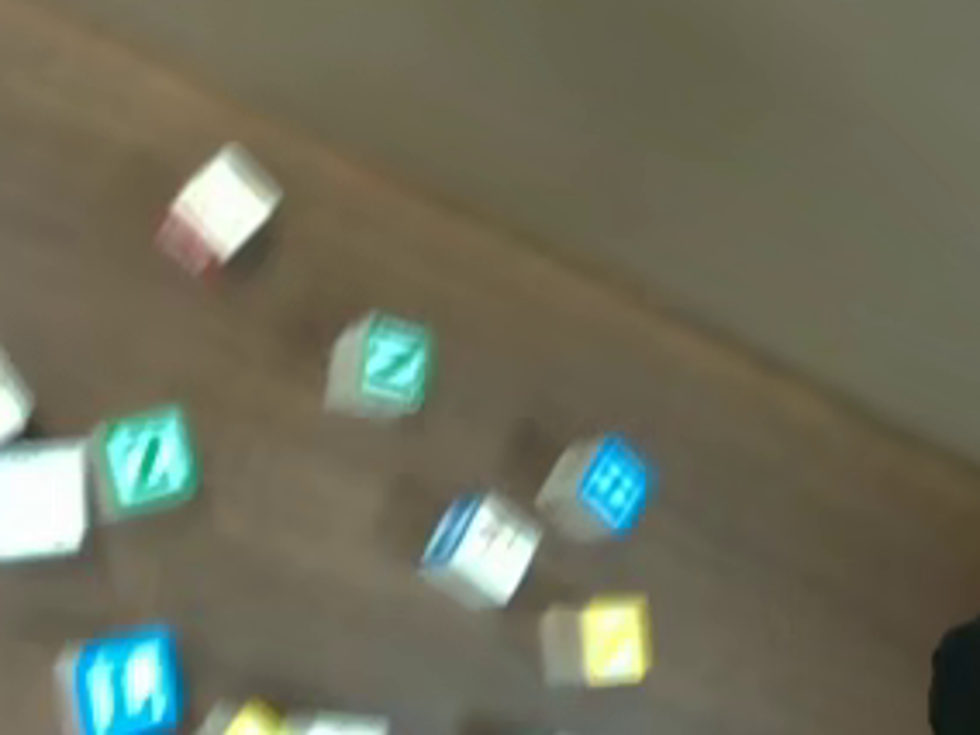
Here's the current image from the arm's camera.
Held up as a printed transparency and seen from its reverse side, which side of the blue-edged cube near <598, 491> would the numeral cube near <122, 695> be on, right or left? Right.
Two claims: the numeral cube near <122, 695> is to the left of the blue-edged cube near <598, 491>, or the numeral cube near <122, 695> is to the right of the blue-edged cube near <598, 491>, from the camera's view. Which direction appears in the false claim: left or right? Right.
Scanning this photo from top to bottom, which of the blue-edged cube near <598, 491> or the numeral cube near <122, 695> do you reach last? The numeral cube.
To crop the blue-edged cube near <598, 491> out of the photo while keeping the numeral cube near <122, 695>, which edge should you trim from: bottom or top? Top.
